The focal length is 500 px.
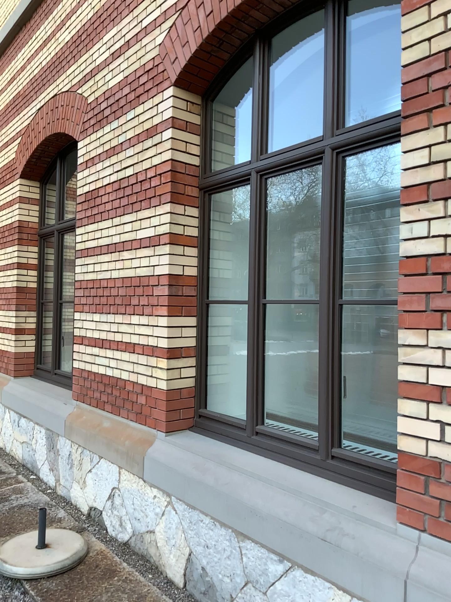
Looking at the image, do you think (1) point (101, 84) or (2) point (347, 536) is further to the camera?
(1) point (101, 84)

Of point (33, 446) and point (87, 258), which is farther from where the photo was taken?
point (33, 446)

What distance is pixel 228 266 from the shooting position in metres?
3.76

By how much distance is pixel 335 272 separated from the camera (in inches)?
102

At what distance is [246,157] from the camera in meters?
3.69

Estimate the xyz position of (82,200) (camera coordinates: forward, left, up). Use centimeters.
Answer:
(470, 134, 89)

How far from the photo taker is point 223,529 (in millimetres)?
2701

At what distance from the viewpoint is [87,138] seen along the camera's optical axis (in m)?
4.57

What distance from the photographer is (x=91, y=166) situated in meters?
4.46

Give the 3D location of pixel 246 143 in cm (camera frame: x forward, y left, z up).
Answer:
(370, -16, 112)

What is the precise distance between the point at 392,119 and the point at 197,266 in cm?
163

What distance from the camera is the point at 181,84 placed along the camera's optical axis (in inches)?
134

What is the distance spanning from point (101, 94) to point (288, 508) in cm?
362

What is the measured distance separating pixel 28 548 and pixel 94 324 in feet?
5.71

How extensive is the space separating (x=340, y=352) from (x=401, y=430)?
0.65m

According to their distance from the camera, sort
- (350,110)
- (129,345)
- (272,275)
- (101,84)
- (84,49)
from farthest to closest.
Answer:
(84,49)
(101,84)
(129,345)
(272,275)
(350,110)

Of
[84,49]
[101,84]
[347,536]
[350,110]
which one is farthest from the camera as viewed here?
[84,49]

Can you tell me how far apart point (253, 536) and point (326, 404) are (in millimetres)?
748

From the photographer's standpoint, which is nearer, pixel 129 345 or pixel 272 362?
pixel 272 362

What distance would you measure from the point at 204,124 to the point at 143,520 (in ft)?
8.96

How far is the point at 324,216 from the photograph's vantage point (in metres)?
2.61

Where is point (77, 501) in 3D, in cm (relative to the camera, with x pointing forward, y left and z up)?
(411, 121, -170)

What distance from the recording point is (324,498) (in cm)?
228
